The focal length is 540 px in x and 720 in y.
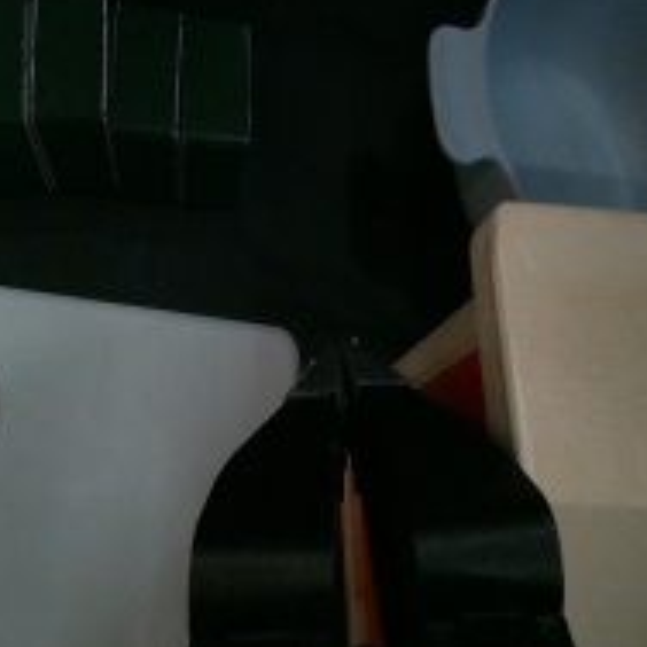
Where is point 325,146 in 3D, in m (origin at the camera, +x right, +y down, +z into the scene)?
(0.001, -0.063, 0.253)

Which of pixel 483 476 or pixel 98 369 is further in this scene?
pixel 98 369

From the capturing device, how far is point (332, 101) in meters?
0.261

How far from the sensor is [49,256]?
0.677 feet

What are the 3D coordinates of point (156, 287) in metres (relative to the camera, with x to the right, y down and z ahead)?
(-0.067, -0.011, 0.215)

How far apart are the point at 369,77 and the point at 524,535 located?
229 millimetres

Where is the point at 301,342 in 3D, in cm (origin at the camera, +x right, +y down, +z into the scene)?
(-0.9, 0.6, 22.5)

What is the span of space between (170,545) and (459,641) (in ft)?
0.472

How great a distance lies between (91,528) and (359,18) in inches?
8.68

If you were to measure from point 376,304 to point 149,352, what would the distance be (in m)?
0.097

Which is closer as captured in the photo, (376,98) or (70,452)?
(70,452)

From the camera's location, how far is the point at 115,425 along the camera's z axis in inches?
7.74

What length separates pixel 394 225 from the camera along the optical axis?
0.252 m

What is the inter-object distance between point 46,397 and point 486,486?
16.8cm

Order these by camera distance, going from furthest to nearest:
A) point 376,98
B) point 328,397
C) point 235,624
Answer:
point 376,98 > point 328,397 > point 235,624

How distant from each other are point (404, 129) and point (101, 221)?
0.147 metres

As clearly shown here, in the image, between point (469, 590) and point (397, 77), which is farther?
point (397, 77)

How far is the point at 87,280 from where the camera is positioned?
20.8cm

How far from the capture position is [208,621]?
0.232 ft

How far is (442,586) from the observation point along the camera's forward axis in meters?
0.071

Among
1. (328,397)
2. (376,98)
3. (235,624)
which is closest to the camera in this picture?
(235,624)

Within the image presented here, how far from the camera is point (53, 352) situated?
0.197 m

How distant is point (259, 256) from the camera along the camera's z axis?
23.0 centimetres
